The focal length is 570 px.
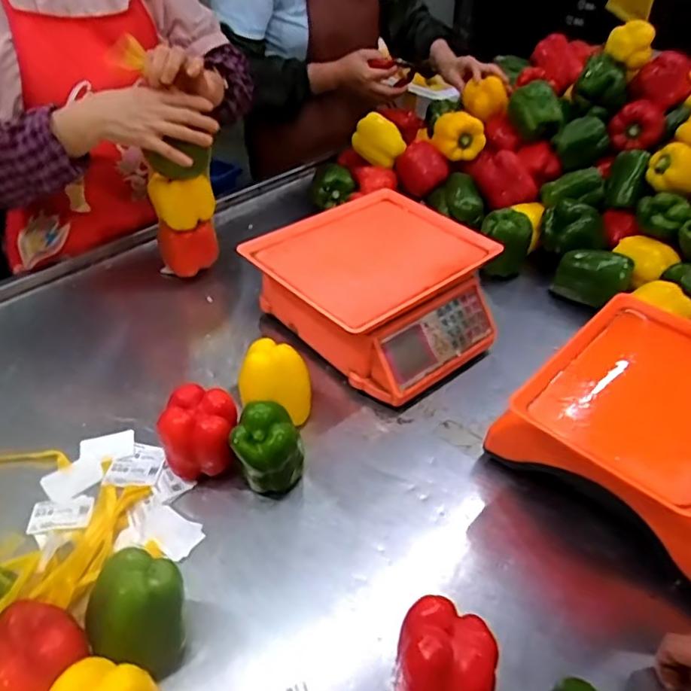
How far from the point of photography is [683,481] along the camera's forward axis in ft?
1.704

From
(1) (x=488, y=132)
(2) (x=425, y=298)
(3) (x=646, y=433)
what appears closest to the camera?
(3) (x=646, y=433)

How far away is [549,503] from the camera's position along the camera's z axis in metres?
0.641

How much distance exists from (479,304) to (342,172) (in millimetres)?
412

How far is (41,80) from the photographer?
32.26 inches

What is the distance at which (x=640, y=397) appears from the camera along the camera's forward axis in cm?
59.2

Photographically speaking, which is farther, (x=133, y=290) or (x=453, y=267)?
(x=133, y=290)

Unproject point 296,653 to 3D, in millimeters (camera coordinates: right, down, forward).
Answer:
(-44, 277, 510)

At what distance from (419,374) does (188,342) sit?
0.344 m

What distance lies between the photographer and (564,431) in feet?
1.818

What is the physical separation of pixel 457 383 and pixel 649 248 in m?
0.401

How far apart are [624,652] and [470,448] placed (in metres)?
0.253

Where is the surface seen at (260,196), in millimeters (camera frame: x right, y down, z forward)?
(-166, -292, 1112)

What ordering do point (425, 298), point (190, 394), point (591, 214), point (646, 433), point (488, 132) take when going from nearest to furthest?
point (646, 433) → point (190, 394) → point (425, 298) → point (591, 214) → point (488, 132)

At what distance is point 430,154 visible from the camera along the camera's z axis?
3.324 feet

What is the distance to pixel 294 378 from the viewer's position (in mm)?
652

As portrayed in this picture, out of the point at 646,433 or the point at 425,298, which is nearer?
the point at 646,433

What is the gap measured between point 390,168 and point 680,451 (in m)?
0.741

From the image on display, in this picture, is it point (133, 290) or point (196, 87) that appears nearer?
point (196, 87)

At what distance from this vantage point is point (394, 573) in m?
0.566

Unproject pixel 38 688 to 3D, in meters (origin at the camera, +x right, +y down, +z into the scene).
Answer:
(-0.223, 0.249, 0.412)

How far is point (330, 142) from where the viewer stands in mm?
1250

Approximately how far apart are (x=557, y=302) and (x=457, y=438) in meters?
0.338
